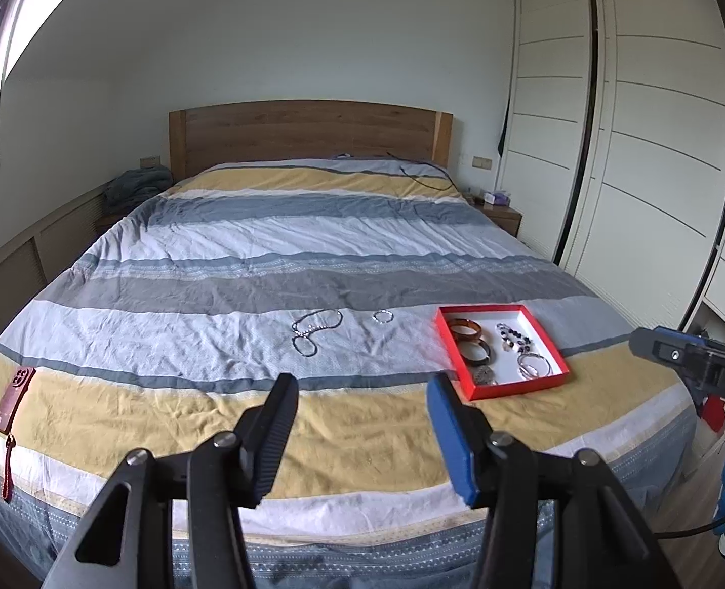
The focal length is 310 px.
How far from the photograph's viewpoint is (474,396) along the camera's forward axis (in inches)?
17.21

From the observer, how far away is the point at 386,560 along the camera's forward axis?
0.23 meters

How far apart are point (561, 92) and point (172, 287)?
2179 mm

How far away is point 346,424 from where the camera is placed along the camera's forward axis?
38.9 cm

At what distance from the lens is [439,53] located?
63.05 inches

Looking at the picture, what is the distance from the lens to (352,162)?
1659 mm

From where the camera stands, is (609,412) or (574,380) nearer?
(609,412)

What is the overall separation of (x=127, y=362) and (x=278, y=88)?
182.7 centimetres

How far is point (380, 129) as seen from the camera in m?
1.79

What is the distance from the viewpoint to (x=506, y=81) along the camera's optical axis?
1735 mm

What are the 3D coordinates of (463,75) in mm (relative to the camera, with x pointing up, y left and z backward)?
(1538, -705, -1699)

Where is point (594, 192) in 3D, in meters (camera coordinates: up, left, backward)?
(0.559, -1.259, -1.274)

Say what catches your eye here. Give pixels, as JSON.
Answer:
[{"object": "necklace", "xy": [315, 325]}]

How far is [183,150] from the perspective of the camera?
159.6 cm

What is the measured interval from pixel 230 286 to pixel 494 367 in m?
0.58

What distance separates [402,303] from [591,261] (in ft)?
4.51

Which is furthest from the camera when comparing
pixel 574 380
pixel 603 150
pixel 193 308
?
pixel 603 150
